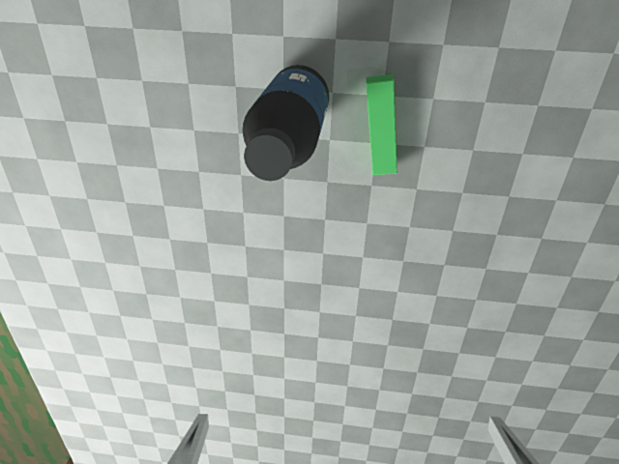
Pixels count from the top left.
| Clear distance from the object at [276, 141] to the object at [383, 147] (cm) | 3.3 |
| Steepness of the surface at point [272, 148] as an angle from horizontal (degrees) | 0 |
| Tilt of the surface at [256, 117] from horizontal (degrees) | 64 |
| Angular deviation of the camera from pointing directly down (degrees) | 33 |
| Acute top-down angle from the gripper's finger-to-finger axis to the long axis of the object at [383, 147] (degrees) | 82 |
